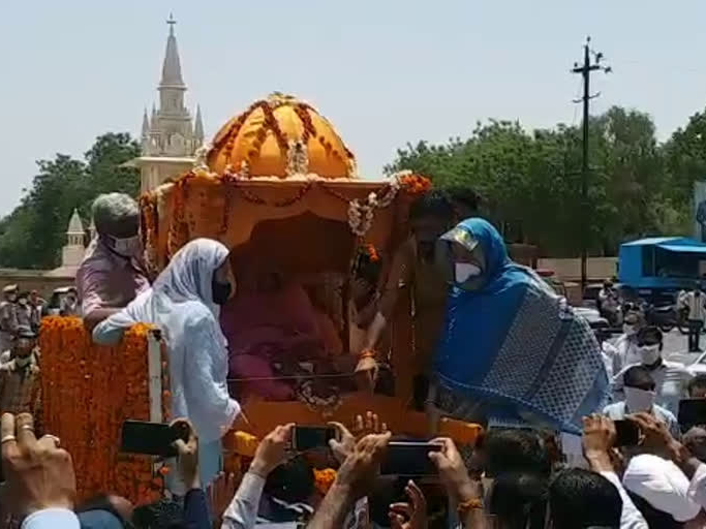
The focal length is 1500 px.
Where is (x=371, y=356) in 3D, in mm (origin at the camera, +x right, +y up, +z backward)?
(108, -536, -8679)

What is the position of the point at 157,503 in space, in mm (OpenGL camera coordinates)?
(-571, -699, -4380)

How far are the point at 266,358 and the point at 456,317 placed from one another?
5.30 ft

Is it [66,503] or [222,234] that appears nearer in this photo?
[66,503]

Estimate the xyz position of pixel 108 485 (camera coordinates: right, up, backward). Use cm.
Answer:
(-124, -112, -758)

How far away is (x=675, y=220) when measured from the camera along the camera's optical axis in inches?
2396

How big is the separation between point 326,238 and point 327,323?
0.59 m

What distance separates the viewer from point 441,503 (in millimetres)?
7344

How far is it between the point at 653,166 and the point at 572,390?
58613 millimetres

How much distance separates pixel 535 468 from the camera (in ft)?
14.7

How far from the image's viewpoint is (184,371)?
7.27m

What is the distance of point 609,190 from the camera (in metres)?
59.3

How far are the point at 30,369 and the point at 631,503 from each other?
18.7 ft

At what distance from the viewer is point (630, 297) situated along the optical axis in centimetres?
3669

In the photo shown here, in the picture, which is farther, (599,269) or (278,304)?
(599,269)

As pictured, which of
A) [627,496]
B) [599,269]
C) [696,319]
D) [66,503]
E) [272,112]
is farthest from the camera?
[599,269]

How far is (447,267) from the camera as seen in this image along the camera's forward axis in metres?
7.87

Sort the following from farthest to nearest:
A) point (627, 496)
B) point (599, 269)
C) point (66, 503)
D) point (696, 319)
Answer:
point (599, 269), point (696, 319), point (627, 496), point (66, 503)

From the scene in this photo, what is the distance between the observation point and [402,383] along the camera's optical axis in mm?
8779

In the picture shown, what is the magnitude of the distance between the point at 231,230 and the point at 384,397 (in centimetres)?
137

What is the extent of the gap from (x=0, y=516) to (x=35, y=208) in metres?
73.2

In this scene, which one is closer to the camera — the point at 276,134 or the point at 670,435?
the point at 670,435

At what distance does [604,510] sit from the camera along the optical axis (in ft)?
12.9
